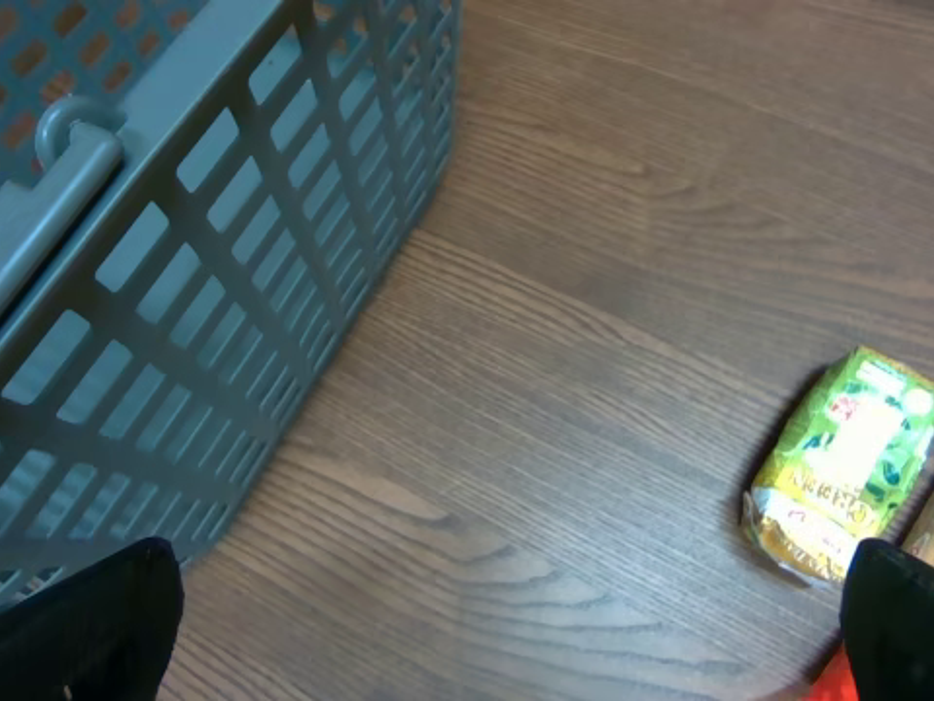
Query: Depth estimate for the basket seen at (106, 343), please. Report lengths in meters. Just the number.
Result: 0.188
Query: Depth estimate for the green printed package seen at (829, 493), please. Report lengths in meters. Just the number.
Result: 0.344
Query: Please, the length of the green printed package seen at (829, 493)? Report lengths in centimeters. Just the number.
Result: 13.6
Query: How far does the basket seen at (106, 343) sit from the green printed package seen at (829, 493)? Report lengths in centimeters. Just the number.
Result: 34.7
